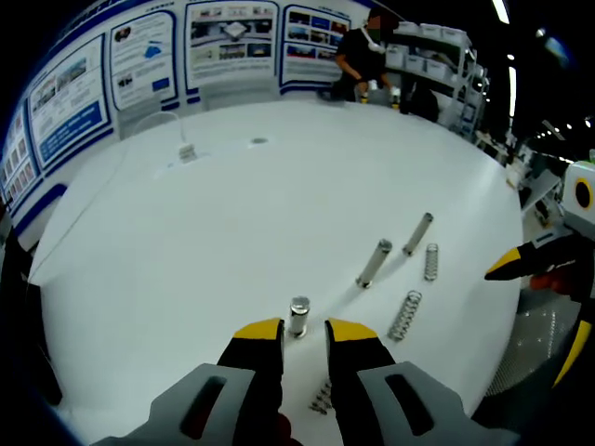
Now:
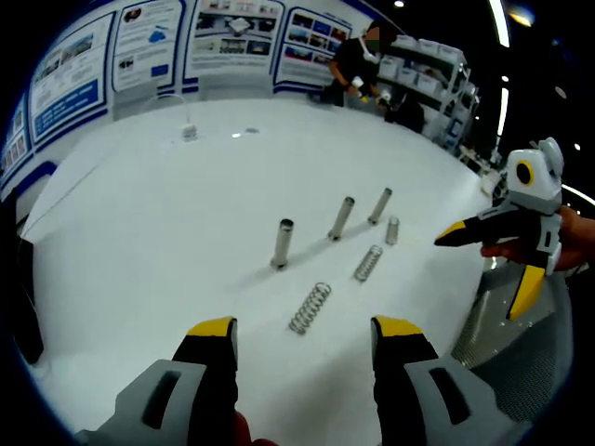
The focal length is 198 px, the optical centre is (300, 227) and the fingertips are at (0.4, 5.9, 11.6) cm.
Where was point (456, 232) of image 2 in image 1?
[509, 264]
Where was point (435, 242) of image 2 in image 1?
[485, 276]
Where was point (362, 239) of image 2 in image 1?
[397, 278]
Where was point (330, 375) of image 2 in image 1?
out of view
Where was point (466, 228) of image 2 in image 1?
[520, 258]
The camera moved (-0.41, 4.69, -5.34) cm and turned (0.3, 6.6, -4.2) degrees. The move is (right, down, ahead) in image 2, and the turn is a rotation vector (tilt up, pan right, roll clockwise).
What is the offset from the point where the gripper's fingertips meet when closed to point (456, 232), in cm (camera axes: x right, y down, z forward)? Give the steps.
Same point in image 1: (509, 264)
Lens distortion: too large to triangulate
Depth ≈ 18.8 cm
Right of the camera ≈ 19.1 cm
Down from the camera ≈ 0.7 cm
From the fingertips = (right, down, depth) - fingertips = (19.1, 0.7, 18.8) - (0.4, 5.9, 11.6) = (18.7, -5.2, 7.2) cm
Between the fingers? no
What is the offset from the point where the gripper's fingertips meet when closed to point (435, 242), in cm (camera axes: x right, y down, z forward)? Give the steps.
Same point in image 1: (485, 276)
Lens distortion: too large to triangulate
Depth ≈ 21.1 cm
Right of the camera ≈ 17.4 cm
Down from the camera ≈ 1.9 cm
From the fingertips = (right, down, depth) - fingertips = (17.4, 1.9, 21.1) - (0.4, 5.9, 11.6) = (17.0, -4.0, 9.5) cm
Between the fingers? no
